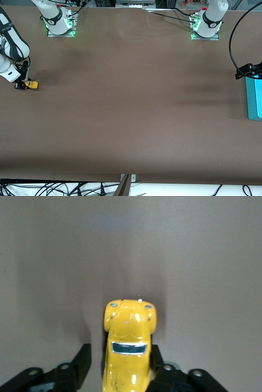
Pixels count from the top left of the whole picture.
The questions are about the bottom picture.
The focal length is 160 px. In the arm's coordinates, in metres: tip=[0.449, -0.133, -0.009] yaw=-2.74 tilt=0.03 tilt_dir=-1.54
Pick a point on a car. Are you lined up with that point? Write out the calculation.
Car: at (129, 339)
Spot straight below the gripper: (121, 352)
Error right in the image ~ 0.009 m
Error up in the image ~ 0.028 m
Image right, in the arm's axes = (cos(yaw), sin(yaw)) = (cos(-2.74), sin(-2.74)) = (-0.920, -0.391)
Image up, in the arm's axes = (-sin(yaw), cos(yaw)) = (0.391, -0.920)
Move = error right * image right + error up * image up = 0.009 * (-0.920, -0.391) + 0.028 * (0.391, -0.920) = (0.003, -0.029) m
New position = tip + move = (0.449, -0.133) + (0.003, -0.029) = (0.452, -0.162) m
Length of the move = sqrt(0.003**2 + (-0.029)**2) = 0.029 m
Lined up (within 0.02 m)? 0.029 >= 0.02, so no
